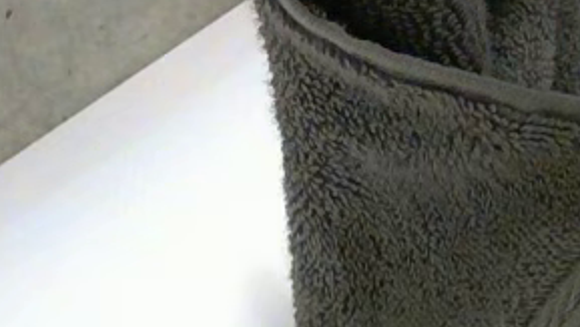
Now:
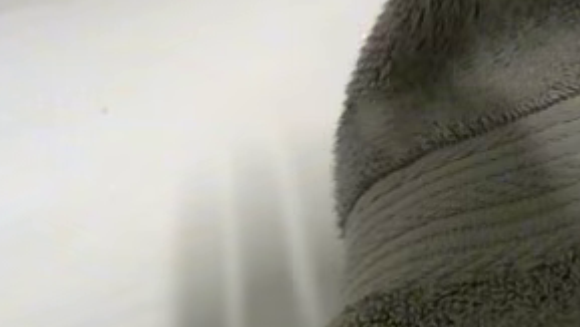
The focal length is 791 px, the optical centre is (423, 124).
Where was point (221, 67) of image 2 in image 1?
[192, 255]
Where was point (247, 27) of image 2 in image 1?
[199, 202]
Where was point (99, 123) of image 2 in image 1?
out of view
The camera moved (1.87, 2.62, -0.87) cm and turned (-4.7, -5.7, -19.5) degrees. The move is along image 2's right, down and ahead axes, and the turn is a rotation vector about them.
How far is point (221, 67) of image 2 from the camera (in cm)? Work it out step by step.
In image 1: (192, 255)
Lens distortion: small
Without the rotation = (192, 255) rotated by (4.7, 5.7, 19.5) degrees = (257, 119)
Parallax in y = 119 - 67 = 52 px
Pixels from centre = 119 - 124 = -5 px
Depth = (focal length · move down - pixels from centre · move ahead) / parallax = (791 · 2.62 - (-5) · (-0.87)) / 52 = (2072.42 - 4.35) / 52 = 2068.07 / 52 = 39.8 cm
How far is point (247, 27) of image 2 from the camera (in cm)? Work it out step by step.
In image 1: (199, 202)
Lens distortion: small
Without the rotation = (199, 202) rotated by (4.7, 5.7, 19.5) degrees = (279, 73)
Parallax in y = 73 - 27 = 46 px
Pixels from centre = 73 - 124 = -51 px
Depth = (focal length · move down - pixels from centre · move ahead) / parallax = (791 · 2.62 - (-51) · (-0.87)) / 46 = (2072.42 - 44.37) / 46 = 2028.05 / 46 = 44.1 cm
